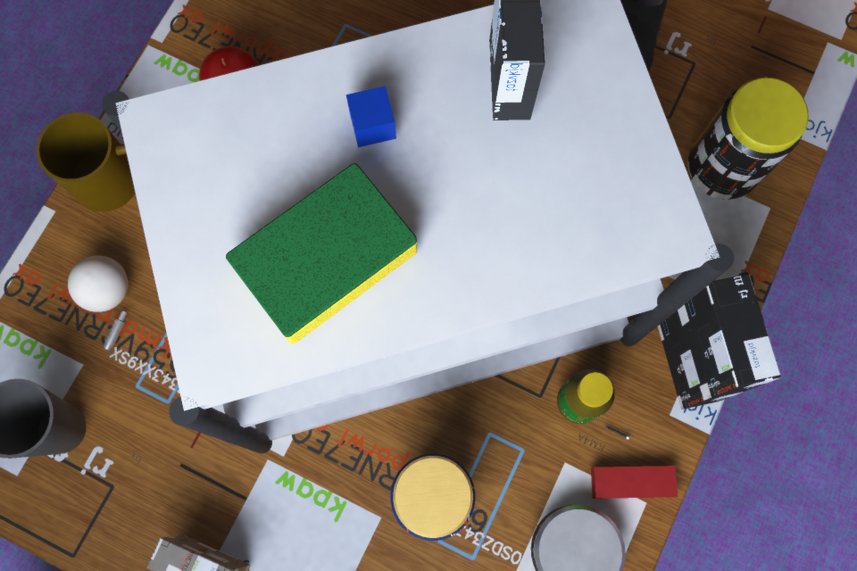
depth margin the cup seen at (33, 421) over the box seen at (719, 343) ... 4.8 in
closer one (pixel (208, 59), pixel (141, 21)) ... pixel (208, 59)
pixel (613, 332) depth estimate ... 35.1 in
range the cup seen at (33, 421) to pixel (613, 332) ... 22.8 in
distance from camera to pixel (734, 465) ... 65.4 in
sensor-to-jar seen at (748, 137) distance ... 32.0 in
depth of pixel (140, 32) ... 74.1 in
